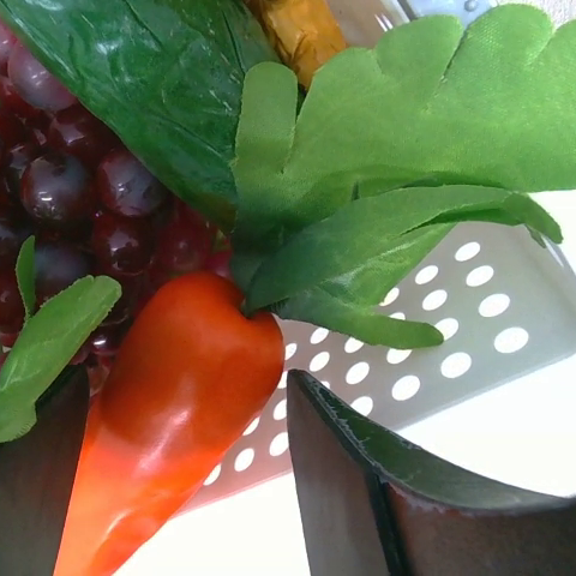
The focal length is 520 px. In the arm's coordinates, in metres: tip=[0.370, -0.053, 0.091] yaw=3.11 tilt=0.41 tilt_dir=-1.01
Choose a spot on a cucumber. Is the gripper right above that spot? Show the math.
Cucumber: at (154, 59)
Where the gripper would land: (186, 376)
Offset right in the picture ≈ -0.003 m
Offset up in the picture ≈ 0.084 m
Picture right, in the arm's axes = (cos(yaw), sin(yaw)) = (cos(3.11), sin(3.11)) = (-1.000, 0.032)
Picture up, in the arm's axes = (-sin(yaw), cos(yaw)) = (-0.032, -1.000)
Move = offset right · picture right + offset up · picture up = -0.003 · (-1.000, 0.032) + 0.084 · (-0.032, -1.000) = (0.000, -0.084) m
New position = tip + move = (0.370, -0.053) + (0.000, -0.084) = (0.370, -0.137) m
Length of the move = √(0.000² + (-0.084)²) = 0.084 m
Lined up (within 0.02 m)? 0.084 ≥ 0.02, so no
